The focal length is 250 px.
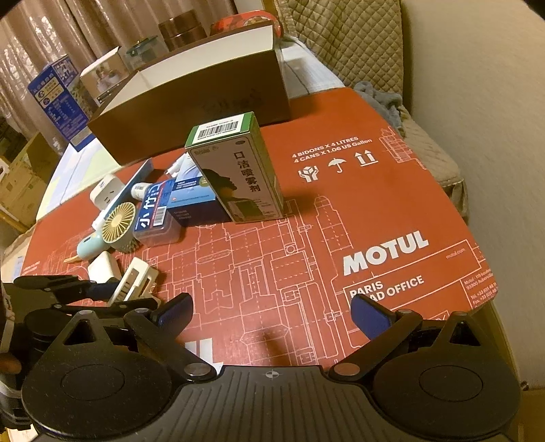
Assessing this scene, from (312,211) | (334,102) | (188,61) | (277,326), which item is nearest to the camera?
(277,326)

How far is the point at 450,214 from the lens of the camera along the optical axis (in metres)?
0.218

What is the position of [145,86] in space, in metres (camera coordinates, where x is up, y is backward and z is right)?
(0.364, -0.489, -0.309)

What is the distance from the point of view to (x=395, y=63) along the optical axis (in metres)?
0.658

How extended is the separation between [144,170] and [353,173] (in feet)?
0.991

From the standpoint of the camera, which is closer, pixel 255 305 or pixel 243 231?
pixel 255 305

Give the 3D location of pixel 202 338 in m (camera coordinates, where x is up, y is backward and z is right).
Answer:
(-0.097, -0.219, -0.065)

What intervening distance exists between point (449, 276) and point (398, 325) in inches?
6.40

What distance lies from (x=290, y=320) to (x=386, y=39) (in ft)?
2.915

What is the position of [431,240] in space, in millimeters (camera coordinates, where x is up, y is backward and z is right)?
(-5, -211, 153)

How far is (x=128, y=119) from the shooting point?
0.332m

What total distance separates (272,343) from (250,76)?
12.45 inches

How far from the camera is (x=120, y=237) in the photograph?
274 millimetres

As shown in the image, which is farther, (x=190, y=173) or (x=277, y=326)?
(x=190, y=173)

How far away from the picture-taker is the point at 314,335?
0.652ft

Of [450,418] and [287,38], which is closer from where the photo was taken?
[450,418]

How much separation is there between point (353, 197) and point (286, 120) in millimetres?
179

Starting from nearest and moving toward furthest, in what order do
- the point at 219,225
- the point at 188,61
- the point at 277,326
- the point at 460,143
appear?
the point at 277,326, the point at 219,225, the point at 188,61, the point at 460,143

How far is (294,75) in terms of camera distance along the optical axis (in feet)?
1.430

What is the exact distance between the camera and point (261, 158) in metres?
0.198

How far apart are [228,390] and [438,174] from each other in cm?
77.5

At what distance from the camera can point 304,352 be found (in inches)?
7.62

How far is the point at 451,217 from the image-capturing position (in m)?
0.216
